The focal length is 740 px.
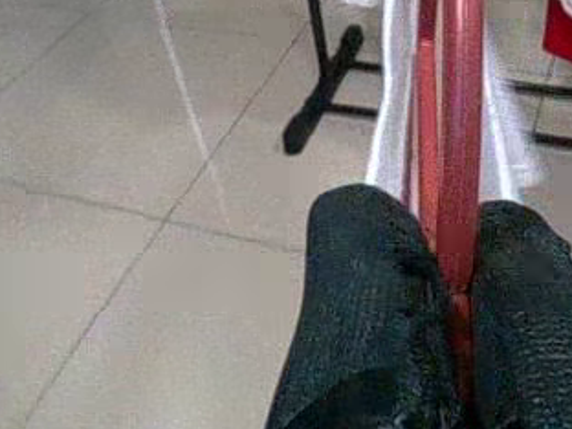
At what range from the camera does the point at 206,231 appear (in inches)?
46.11

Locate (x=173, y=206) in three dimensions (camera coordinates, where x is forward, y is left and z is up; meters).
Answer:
(1.225, 0.180, 0.016)

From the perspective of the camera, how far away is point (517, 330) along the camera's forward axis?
6.6 centimetres

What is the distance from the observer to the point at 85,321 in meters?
1.094

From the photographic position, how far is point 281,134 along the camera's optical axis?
1306 millimetres

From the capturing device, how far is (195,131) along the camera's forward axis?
135.1 centimetres

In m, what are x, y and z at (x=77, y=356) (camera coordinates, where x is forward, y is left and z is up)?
(1.056, 0.279, -0.189)

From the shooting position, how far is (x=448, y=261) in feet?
0.250

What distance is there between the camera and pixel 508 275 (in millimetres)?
74

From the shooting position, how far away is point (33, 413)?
1.008m

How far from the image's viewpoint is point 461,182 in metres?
0.077

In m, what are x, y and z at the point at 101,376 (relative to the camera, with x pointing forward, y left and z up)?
(1.027, 0.240, -0.211)
